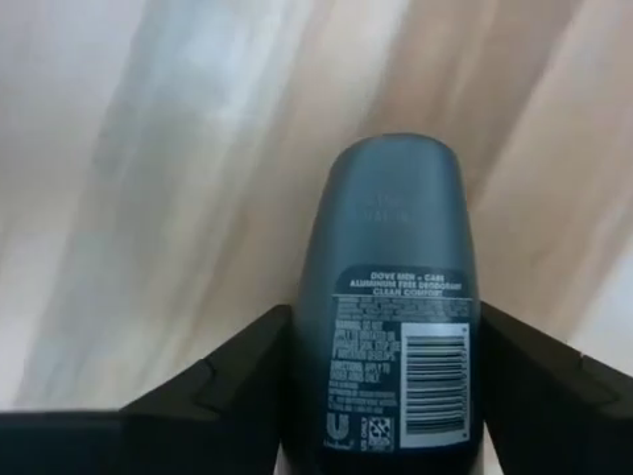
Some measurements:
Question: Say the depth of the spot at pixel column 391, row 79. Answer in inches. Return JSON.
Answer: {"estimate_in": 3.9}

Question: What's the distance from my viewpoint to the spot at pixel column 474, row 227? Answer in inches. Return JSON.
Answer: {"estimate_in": 4.1}

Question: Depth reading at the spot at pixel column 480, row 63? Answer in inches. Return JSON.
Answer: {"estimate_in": 3.8}

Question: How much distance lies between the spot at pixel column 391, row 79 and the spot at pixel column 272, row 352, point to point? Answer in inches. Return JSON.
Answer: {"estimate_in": 2.6}

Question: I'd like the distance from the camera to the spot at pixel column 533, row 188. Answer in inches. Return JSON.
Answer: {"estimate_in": 4.1}

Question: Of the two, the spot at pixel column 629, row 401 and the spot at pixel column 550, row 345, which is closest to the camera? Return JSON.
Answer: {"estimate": "spot at pixel column 629, row 401"}

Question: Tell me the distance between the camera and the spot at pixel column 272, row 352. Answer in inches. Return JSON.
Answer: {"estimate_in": 3.2}

